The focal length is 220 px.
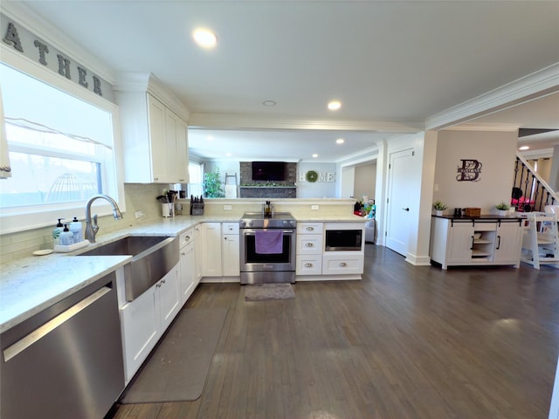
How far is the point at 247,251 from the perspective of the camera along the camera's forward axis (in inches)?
119

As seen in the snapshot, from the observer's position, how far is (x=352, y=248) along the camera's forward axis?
3219 millimetres

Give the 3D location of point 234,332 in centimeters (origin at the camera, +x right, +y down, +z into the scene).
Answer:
(-43, 116, 211)

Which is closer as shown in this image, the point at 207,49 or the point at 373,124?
the point at 207,49

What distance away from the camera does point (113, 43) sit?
1.72 metres

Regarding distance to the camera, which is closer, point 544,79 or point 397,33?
point 397,33

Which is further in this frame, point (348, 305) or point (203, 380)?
point (348, 305)

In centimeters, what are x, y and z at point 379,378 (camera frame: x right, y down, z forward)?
(73, 123, 162)

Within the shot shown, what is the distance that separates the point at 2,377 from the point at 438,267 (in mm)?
4752

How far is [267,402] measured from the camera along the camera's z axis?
1.43m

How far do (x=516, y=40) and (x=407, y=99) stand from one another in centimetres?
114

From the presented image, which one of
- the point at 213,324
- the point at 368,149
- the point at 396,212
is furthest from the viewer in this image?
the point at 368,149

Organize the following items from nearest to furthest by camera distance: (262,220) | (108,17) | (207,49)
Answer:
(108,17) → (207,49) → (262,220)

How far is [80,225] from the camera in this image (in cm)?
159

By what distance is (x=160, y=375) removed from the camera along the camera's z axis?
163 cm

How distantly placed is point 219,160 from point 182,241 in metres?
7.20

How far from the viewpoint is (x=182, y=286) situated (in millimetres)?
2365

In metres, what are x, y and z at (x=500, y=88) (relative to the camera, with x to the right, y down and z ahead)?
(2.39, -1.31, 2.41)

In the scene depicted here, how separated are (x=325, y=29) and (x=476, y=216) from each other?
4.01 metres

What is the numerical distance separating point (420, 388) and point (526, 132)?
17.3ft

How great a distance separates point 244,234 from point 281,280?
842 millimetres

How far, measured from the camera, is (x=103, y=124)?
2.14m

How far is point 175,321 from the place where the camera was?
2240mm
